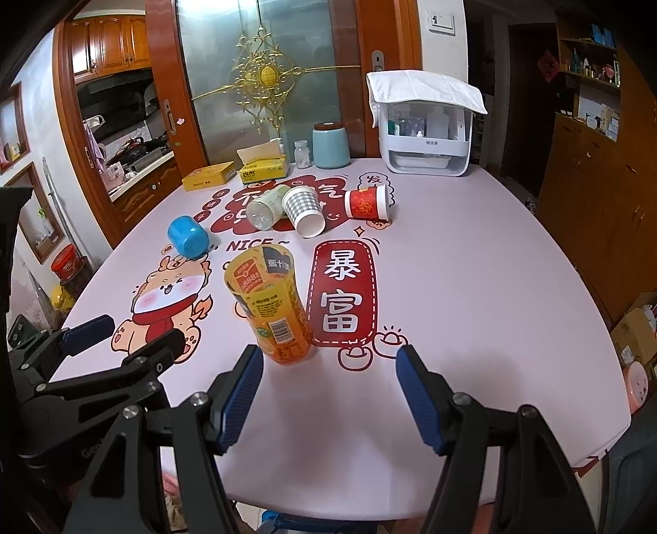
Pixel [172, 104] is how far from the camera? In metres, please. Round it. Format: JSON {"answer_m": 0.61}
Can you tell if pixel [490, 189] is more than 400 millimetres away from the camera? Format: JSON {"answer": true}
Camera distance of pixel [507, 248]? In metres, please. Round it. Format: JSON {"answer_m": 0.38}
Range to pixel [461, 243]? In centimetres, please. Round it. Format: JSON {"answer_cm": 40}
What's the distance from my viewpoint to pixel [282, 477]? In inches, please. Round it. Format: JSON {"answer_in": 7}
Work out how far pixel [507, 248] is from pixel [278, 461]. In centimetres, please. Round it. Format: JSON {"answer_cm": 49}
